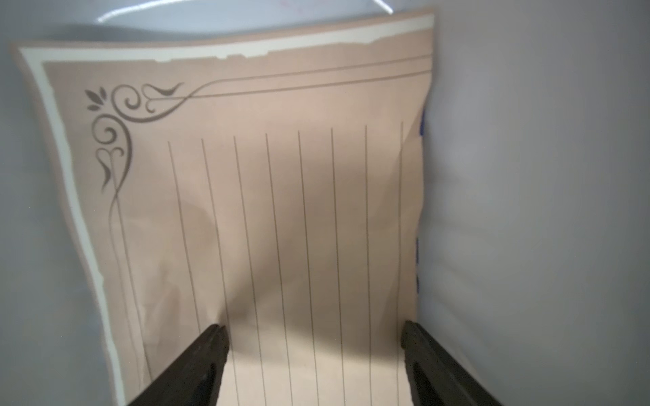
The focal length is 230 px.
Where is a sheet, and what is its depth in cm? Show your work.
Position in the image: (281, 193)
Opposite edges: (73, 235), (422, 207)
Size in pixels = sqrt((422 - 73)^2 + (235 - 207)^2) = 350 px
Actual size: about 14.7 cm
Distance = focal length * actual size / size in pixels = 230 * 14.7 / 350 = 9.7 cm
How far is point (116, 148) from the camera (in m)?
0.086
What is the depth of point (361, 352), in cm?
10.2
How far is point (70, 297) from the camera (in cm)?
10.2
